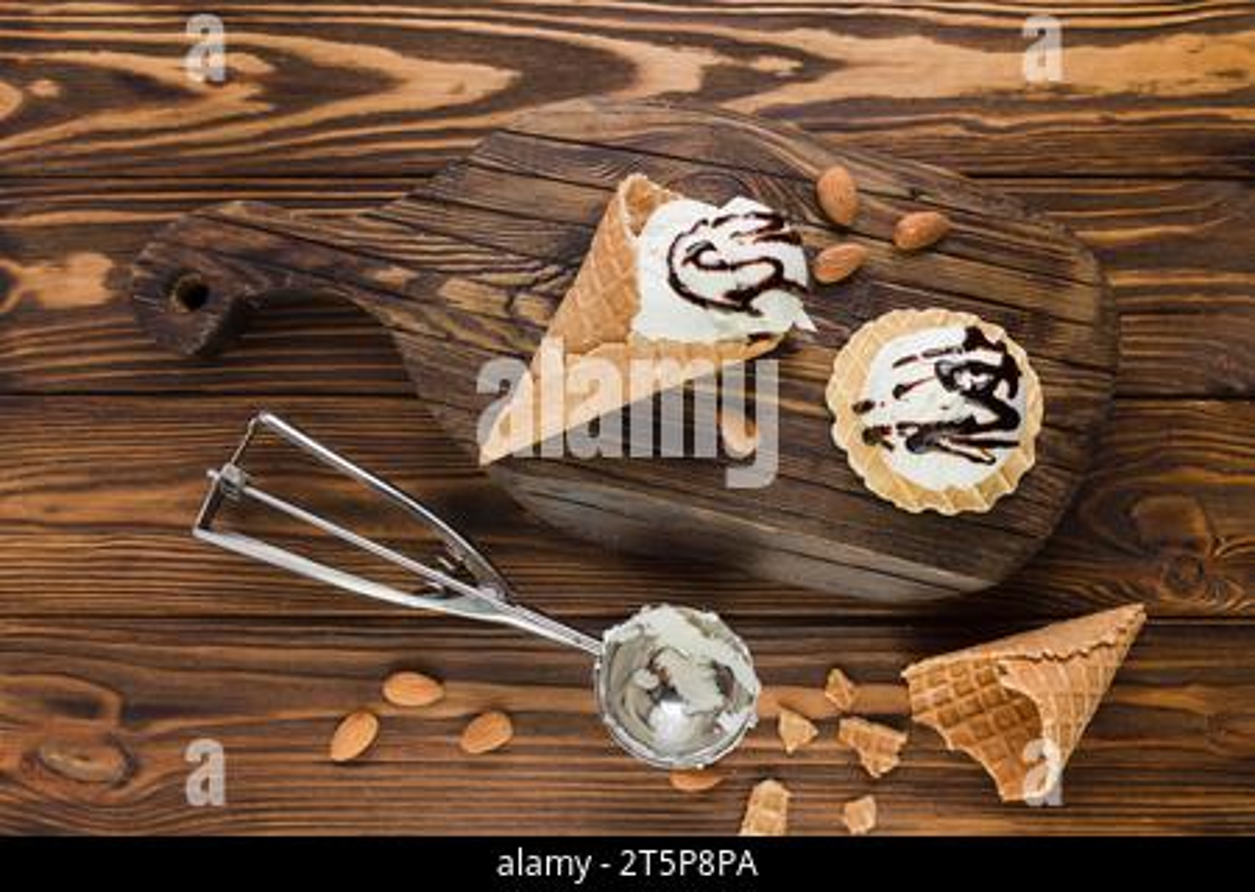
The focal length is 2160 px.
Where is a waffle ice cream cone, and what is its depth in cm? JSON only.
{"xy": [603, 341], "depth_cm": 78.6}
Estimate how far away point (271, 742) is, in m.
0.855
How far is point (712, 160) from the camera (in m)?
0.812
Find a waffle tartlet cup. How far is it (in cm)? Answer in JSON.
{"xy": [877, 458], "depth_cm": 79.2}
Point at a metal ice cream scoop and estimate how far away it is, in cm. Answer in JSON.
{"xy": [634, 659], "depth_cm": 82.9}
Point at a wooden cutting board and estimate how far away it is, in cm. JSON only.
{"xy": [528, 260], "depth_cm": 80.9}
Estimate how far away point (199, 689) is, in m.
0.855
